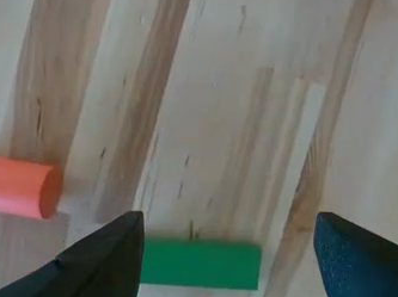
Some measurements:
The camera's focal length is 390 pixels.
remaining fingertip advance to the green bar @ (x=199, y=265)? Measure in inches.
About 3.4 in.
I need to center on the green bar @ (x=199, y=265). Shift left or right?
Looks like left.
